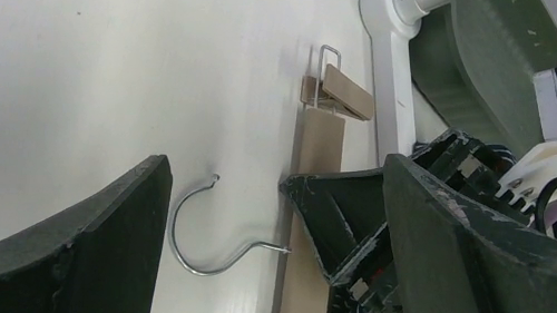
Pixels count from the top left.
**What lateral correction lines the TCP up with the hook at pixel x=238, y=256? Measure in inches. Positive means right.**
-0.9

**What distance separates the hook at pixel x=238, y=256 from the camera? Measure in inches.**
10.7

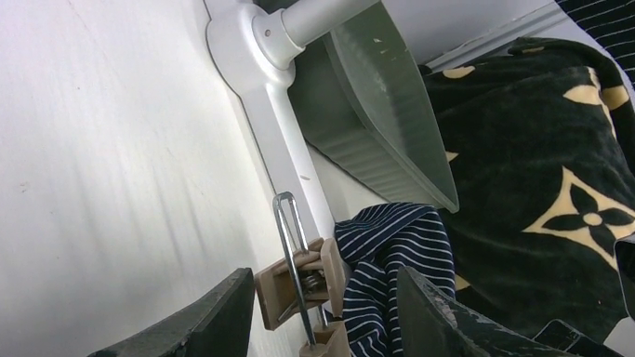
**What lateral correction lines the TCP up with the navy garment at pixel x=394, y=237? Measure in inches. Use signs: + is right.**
+1.8

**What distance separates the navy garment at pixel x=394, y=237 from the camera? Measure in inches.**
10.5

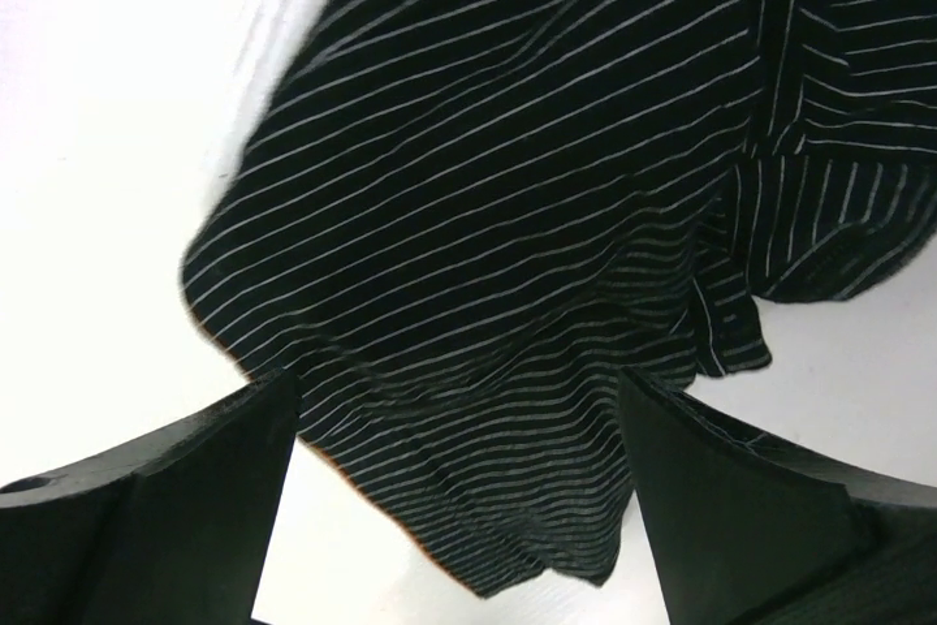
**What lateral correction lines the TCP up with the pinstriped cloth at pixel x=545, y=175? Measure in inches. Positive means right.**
+0.8

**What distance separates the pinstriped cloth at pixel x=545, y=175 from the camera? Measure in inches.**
5.0

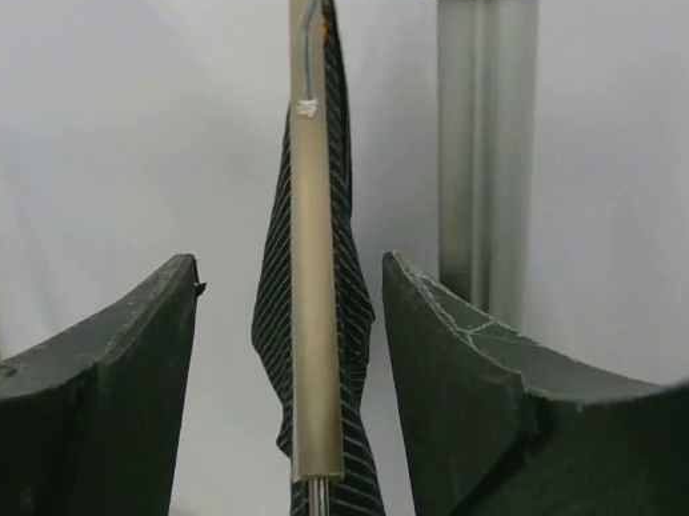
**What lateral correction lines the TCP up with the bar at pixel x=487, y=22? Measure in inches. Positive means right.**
+1.4

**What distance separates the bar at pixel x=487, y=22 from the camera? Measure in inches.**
4.0

